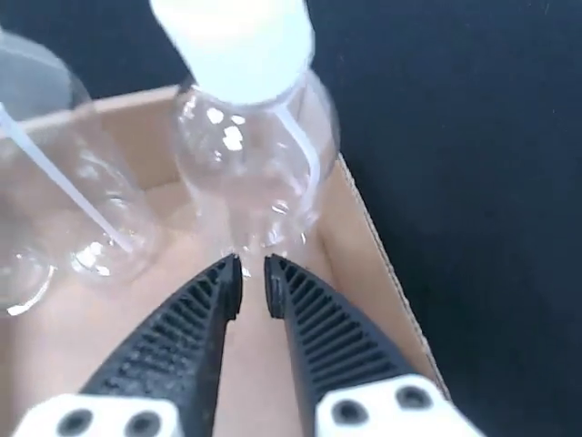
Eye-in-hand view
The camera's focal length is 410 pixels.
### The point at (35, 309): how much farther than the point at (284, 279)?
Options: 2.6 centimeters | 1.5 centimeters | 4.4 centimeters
4.4 centimeters

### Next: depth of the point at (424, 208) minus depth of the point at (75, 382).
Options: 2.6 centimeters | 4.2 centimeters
4.2 centimeters

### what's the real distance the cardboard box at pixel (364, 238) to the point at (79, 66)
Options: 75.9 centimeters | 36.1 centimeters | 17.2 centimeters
17.2 centimeters

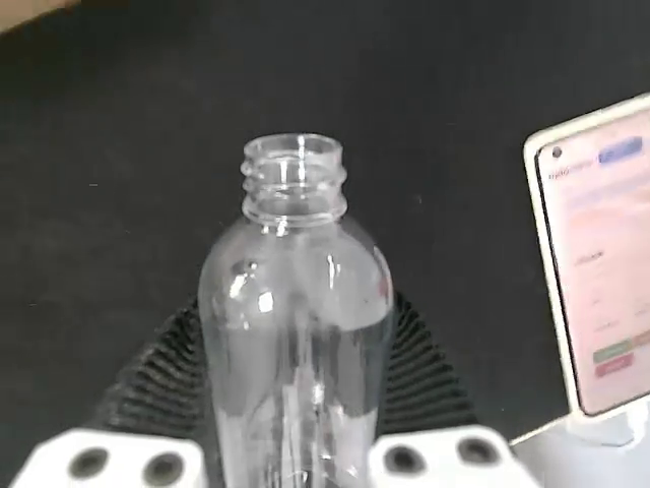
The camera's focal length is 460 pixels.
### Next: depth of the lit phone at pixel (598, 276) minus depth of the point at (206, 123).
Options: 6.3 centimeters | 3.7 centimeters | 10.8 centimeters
3.7 centimeters

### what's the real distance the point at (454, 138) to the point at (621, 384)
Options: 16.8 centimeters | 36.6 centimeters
16.8 centimeters

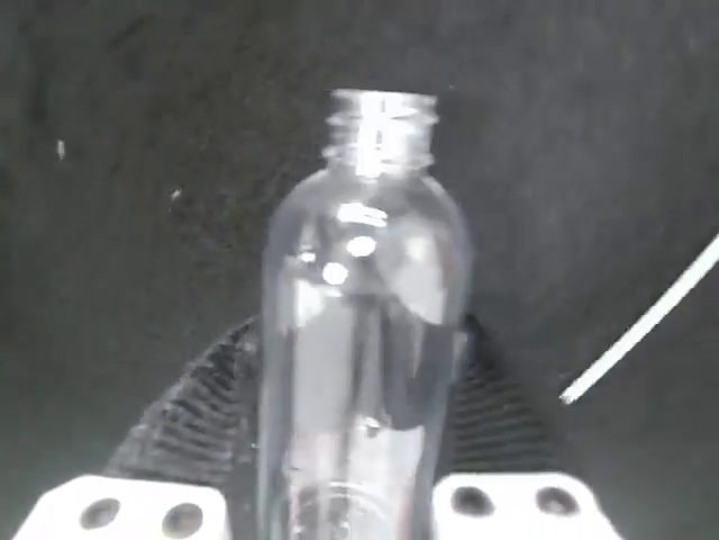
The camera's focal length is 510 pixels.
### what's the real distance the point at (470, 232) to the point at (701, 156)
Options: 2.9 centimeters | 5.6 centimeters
5.6 centimeters

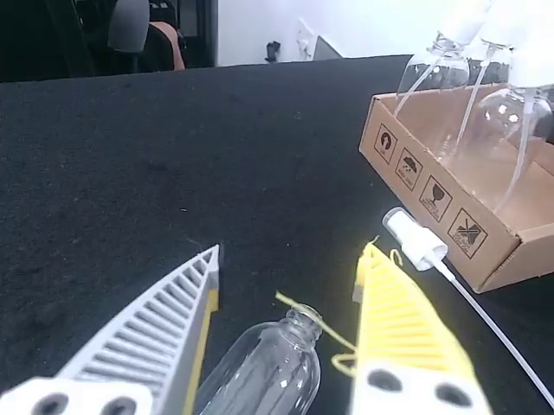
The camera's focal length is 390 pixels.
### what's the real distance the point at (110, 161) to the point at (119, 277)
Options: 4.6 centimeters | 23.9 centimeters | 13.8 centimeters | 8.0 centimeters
13.8 centimeters

